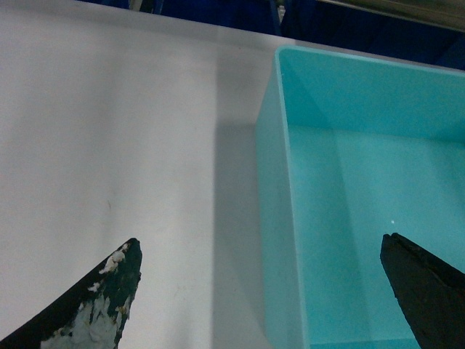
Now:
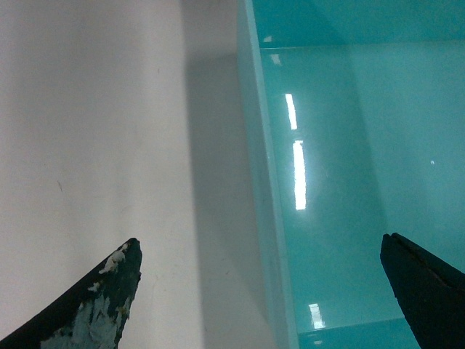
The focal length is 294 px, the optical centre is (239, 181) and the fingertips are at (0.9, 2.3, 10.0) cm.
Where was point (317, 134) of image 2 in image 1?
[310, 190]
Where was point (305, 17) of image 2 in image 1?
[307, 107]
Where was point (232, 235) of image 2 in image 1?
[241, 261]
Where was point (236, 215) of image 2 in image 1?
[246, 245]
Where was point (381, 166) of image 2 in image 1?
[355, 221]
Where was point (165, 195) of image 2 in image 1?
[191, 222]
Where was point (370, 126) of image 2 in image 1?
[349, 190]
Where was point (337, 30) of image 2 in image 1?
[326, 117]
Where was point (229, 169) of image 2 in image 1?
[243, 209]
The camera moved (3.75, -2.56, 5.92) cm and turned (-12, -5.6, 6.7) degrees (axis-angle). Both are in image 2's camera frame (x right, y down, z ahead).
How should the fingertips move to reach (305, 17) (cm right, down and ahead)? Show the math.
In image 1: (307, 107)
Lens distortion: small
Corrected for the turn = (307, 107) rotated by (12, 5.6, -6.7) degrees = (331, 23)
Shift in x = 331 - 305 = 26 px
Pixels from centre = 331 - 239 = 92 px
Depth = (focal length * move right - pixels from centre * move ahead) / shift = (294 * 3.75 - 92 * 5.92) / 26 = (1102.5 - 544.64) / 26 = 557.86 / 26 = 21.5 cm
Right of the camera: about 4.9 cm
Down from the camera: about -12.1 cm
Offset = (right, down, depth) - fingertips = (4.9, -12.1, 21.5) - (0.9, 2.3, 10.0) = (4.0, -14.4, 11.5) cm
Between the fingers? no
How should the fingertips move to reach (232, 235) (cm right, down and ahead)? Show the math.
In image 1: (241, 261)
Lens distortion: small
Corrected for the turn = (241, 261) rotated by (12, 5.6, -6.7) degrees = (275, 196)
Shift in x = 275 - 232 = 43 px
Pixels from centre = 275 - 239 = 36 px
Depth = (focal length * move right - pixels from centre * move ahead) / shift = (294 * 3.75 - 36 * 5.92) / 43 = (1102.5 - 213.12) / 43 = 889.38 / 43 = 20.7 cm
Right of the camera = (x - centre x) * depth / focal length = (232 - 239) * 20.7 / 294 = -0.5 cm
Down from the camera = (y - centre y) * depth / focal length = (235 - 181) * 20.7 / 294 = 3.8 cm
Offset = (right, down, depth) - fingertips = (-0.5, 3.8, 20.7) - (0.9, 2.3, 10.0) = (-1.4, 1.5, 10.7) cm
Between the fingers? no
